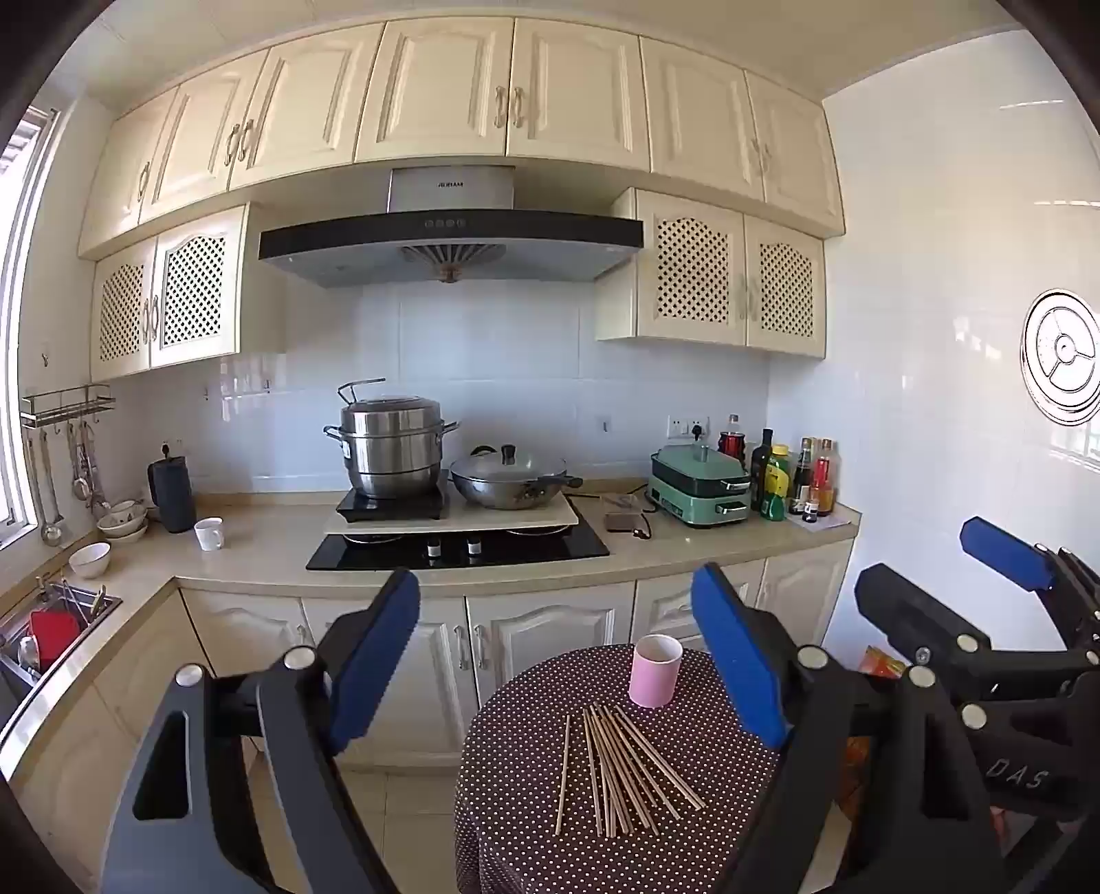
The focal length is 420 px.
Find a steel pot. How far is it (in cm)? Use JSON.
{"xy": [506, 479], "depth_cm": 103.8}
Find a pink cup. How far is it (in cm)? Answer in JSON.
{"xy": [658, 653], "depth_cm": 65.9}
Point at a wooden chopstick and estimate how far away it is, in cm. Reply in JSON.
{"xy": [567, 715], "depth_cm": 61.4}
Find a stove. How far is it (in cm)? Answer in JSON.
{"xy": [418, 551], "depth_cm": 101.1}
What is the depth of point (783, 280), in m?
1.14
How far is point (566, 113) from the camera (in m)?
0.80
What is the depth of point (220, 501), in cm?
123.3
